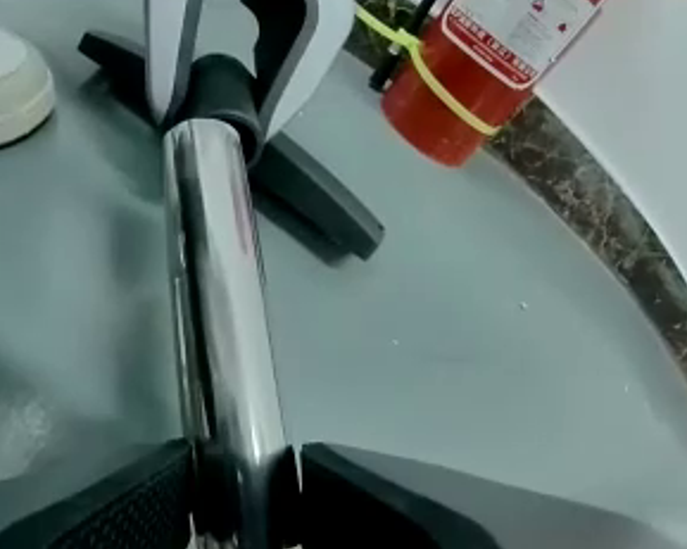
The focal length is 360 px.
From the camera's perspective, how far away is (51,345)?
0.136 metres

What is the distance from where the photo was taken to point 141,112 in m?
0.229

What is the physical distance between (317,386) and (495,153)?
0.452 m

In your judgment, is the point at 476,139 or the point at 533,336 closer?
the point at 533,336

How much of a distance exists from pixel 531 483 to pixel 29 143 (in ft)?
1.504

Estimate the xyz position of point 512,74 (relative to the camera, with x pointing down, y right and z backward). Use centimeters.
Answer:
(-19.0, 17.3, -32.6)

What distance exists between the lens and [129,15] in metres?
0.277

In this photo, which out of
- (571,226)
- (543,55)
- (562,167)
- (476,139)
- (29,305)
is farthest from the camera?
(571,226)

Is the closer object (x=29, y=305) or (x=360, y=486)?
(x=360, y=486)

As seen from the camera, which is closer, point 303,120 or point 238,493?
point 238,493

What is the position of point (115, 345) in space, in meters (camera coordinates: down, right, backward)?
(0.038, -0.114, -0.155)

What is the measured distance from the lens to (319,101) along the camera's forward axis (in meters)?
0.353

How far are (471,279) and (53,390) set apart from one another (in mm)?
333

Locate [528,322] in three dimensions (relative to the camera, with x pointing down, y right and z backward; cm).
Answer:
(4.7, 18.9, -36.3)

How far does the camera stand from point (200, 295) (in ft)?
0.334

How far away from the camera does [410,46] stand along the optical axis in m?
0.374

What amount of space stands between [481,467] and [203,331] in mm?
245

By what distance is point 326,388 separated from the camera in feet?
0.695

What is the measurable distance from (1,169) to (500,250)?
0.450 m

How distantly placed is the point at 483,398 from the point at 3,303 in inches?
13.01

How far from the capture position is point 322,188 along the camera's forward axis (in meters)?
0.219

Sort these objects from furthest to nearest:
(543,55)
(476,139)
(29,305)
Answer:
(476,139) > (543,55) > (29,305)

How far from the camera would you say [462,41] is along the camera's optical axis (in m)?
0.321
